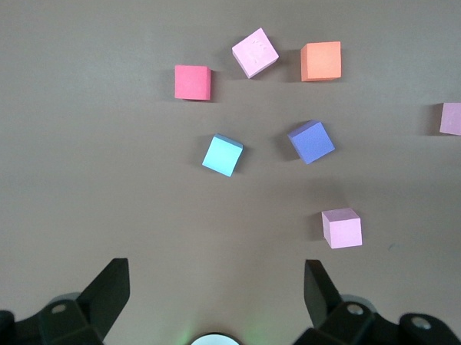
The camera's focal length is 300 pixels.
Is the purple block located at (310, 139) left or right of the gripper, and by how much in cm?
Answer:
Right: 15.2 cm
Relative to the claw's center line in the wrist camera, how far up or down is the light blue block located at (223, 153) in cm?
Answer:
Up: 4.6 cm
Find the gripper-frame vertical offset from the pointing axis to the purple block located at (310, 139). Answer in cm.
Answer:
Up: 7.3 cm
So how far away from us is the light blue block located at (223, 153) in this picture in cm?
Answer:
57.2 cm
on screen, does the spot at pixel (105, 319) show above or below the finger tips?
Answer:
Below
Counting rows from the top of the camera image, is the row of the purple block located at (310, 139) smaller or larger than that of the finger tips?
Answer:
Smaller
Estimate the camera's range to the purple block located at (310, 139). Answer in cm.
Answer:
56.0 cm
